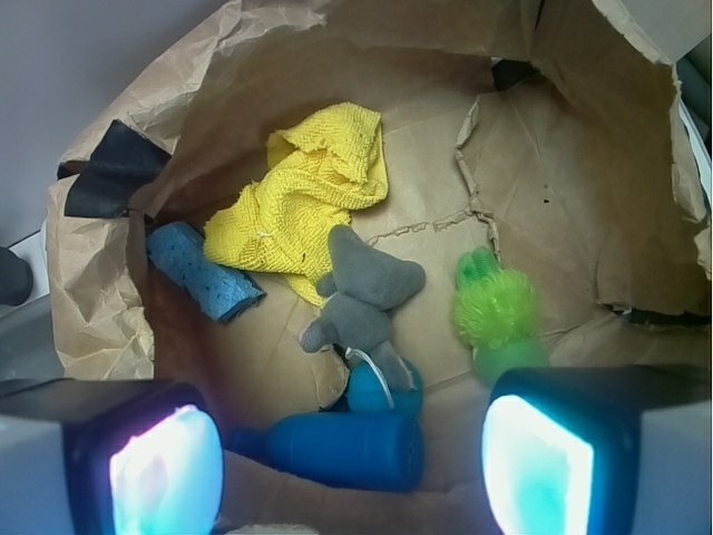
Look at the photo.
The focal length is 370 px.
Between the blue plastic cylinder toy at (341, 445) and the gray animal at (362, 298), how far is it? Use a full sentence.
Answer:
The direct distance between the gray animal at (362, 298) and the blue plastic cylinder toy at (341, 445) works out to 6.8 cm.
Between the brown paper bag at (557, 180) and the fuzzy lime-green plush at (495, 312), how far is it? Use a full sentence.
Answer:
The direct distance between the fuzzy lime-green plush at (495, 312) and the brown paper bag at (557, 180) works out to 9.8 cm.
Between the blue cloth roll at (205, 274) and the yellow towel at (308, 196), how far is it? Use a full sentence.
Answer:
The direct distance between the yellow towel at (308, 196) and the blue cloth roll at (205, 274) works out to 7.2 cm.
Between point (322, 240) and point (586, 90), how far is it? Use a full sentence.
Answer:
The direct distance between point (586, 90) and point (322, 240) works out to 15.1 cm.
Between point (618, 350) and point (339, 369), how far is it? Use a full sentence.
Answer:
The direct distance between point (339, 369) and point (618, 350) works out to 14.1 cm.
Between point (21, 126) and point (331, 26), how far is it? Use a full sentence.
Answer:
The direct distance between point (331, 26) and point (21, 126) works out to 16.6 cm.
